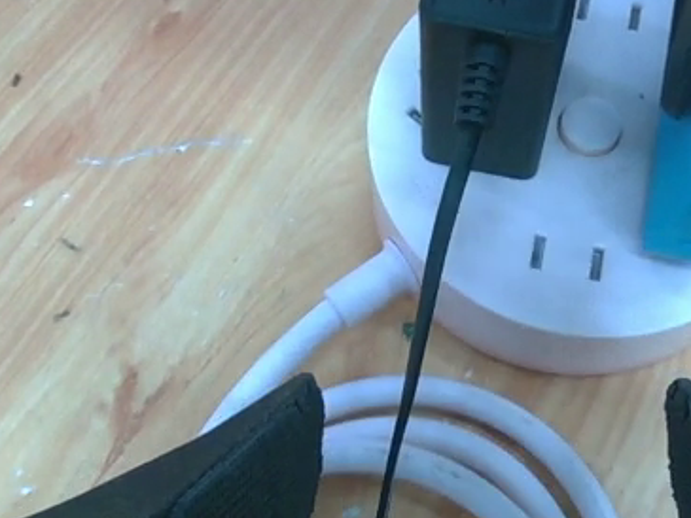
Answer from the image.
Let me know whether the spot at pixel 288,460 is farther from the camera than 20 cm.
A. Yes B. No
B.
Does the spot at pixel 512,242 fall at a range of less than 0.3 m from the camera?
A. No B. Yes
B.
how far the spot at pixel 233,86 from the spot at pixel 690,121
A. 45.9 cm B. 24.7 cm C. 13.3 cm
C.
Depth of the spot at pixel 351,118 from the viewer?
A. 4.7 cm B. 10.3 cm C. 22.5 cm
C.
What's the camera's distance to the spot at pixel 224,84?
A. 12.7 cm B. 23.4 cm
B.
